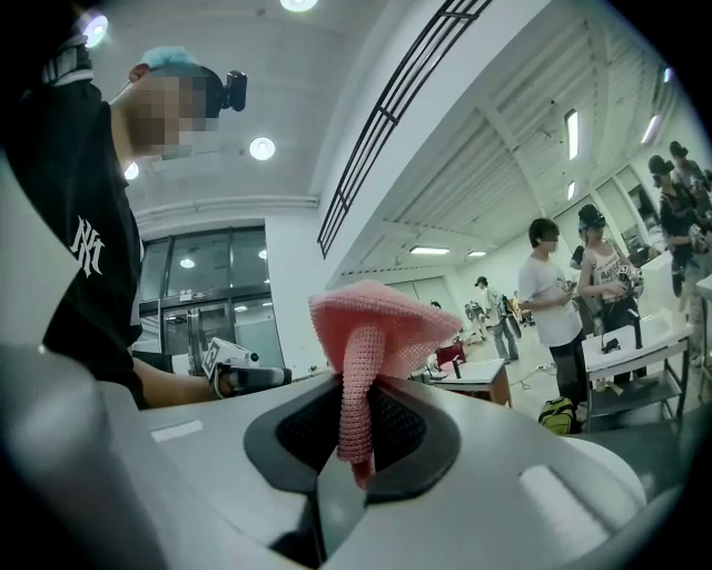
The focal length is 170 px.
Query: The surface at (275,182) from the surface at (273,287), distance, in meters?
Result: 2.766 m
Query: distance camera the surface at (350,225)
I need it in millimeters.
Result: 2448 mm
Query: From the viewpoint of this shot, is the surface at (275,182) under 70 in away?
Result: no
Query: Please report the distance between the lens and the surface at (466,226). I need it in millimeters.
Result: 3369 mm
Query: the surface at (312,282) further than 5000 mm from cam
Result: no
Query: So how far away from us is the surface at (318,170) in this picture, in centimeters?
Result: 350.5 cm
